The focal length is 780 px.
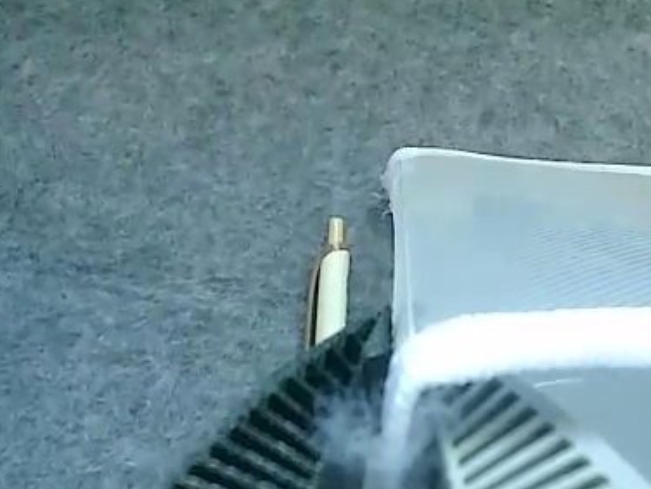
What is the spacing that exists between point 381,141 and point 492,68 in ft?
0.178

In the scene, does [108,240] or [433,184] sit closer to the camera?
[433,184]

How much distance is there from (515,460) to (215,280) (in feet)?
0.667

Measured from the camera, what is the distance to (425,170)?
0.924 ft

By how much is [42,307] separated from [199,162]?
0.075 metres

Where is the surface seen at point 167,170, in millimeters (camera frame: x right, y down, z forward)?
(-59, -28, 303)

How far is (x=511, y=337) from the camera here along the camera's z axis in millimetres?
106

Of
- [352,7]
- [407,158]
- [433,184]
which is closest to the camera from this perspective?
[433,184]

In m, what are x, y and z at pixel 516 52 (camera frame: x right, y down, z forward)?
(0.076, -0.077, 0.305)

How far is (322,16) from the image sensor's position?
319mm

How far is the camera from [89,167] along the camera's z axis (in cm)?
30.6

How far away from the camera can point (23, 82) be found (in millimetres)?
321

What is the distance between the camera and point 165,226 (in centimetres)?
29.6

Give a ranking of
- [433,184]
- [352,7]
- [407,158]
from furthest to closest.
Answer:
1. [352,7]
2. [407,158]
3. [433,184]

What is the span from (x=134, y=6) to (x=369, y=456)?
0.875 ft

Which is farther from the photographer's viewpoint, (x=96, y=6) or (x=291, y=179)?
(x=96, y=6)

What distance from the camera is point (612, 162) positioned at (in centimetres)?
28.6

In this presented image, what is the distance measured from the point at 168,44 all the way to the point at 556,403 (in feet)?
0.847

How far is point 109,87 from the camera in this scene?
31.6cm

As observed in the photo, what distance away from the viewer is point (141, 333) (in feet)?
0.931

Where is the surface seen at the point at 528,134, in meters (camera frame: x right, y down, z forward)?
(0.078, -0.042, 0.294)

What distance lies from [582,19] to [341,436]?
25.4 cm

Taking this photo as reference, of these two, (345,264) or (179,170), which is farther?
(179,170)
